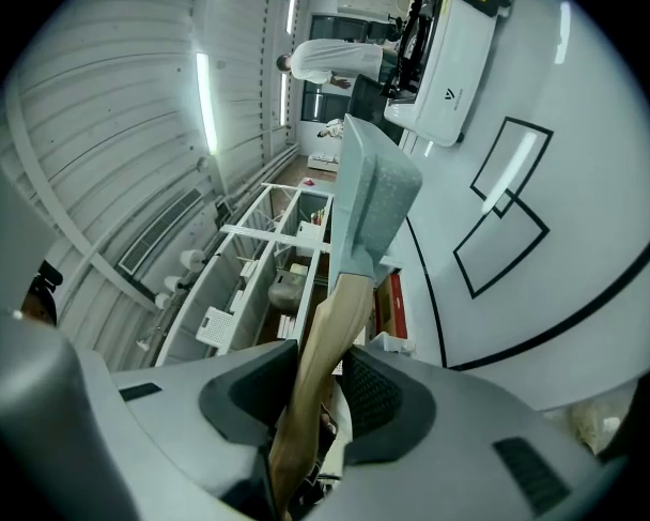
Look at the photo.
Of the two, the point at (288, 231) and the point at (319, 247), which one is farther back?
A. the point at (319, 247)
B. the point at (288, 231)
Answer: B
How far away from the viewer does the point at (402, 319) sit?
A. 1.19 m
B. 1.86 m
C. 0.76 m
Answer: A
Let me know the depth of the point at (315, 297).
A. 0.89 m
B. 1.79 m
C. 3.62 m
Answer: B
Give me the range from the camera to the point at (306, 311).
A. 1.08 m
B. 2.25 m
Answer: A
